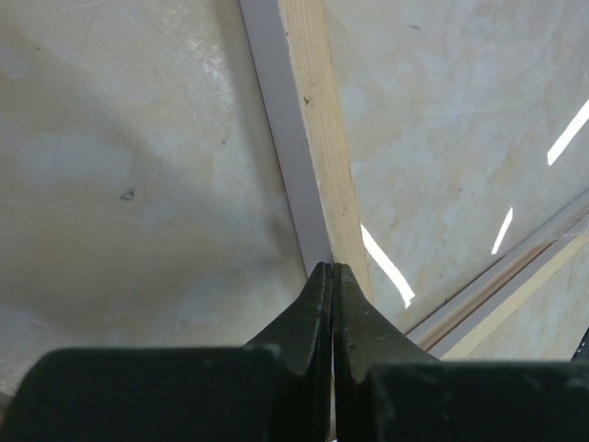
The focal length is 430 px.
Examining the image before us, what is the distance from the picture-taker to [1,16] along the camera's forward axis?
0.101 m

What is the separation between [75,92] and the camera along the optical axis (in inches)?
4.43

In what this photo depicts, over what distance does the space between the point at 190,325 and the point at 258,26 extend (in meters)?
0.098

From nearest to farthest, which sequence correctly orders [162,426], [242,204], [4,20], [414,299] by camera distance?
[162,426]
[4,20]
[242,204]
[414,299]

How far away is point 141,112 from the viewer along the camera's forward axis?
0.122 m

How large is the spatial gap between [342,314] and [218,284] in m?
0.063

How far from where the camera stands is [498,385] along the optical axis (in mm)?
30

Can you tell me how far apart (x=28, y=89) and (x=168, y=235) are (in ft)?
0.170

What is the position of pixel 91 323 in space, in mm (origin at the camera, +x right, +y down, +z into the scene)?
(-58, 30, 128)

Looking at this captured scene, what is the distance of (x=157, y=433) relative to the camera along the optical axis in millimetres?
31

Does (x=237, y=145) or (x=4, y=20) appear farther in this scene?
(x=237, y=145)

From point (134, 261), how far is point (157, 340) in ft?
0.093

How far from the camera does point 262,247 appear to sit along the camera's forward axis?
0.155 metres

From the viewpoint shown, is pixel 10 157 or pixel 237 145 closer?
pixel 10 157

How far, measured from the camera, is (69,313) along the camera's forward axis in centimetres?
12.4

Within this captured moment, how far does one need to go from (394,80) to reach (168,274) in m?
0.115

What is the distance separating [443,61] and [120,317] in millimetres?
164

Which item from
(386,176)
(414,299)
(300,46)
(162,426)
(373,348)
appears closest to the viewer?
(162,426)

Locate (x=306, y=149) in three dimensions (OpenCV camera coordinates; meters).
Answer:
(0.004, -0.023, 0.135)

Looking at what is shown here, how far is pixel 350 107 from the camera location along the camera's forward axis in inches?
6.37

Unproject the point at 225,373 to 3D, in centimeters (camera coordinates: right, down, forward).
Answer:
(-0.5, 1.2, 3.3)

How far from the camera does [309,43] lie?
4.91 inches

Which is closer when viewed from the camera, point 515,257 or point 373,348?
point 373,348
